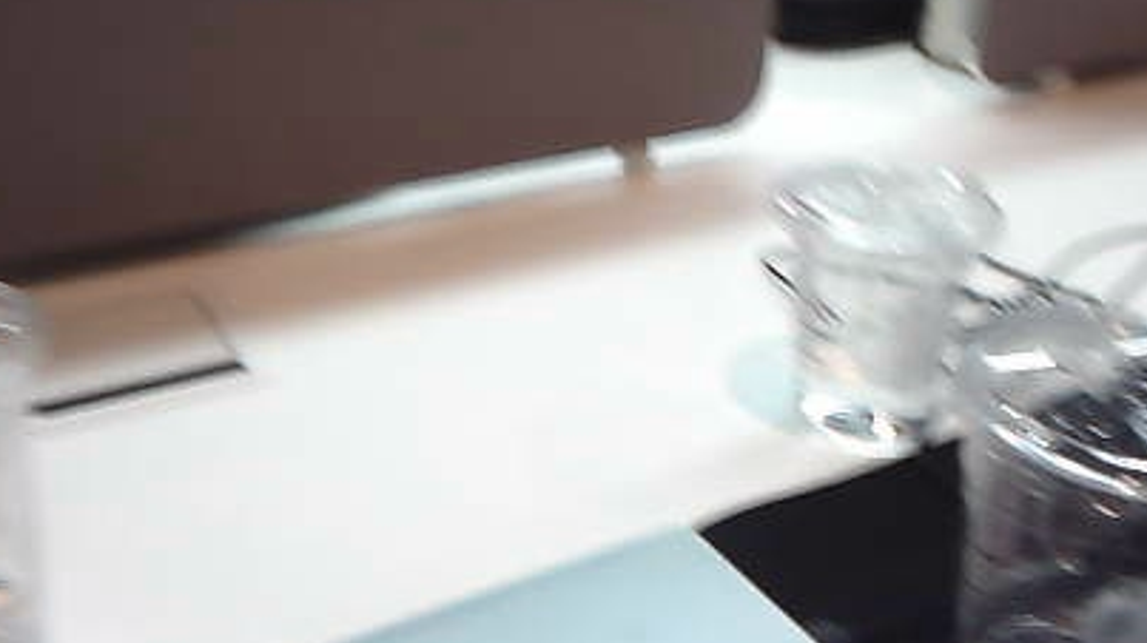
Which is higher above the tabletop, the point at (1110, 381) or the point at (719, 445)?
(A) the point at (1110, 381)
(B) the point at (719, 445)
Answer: A
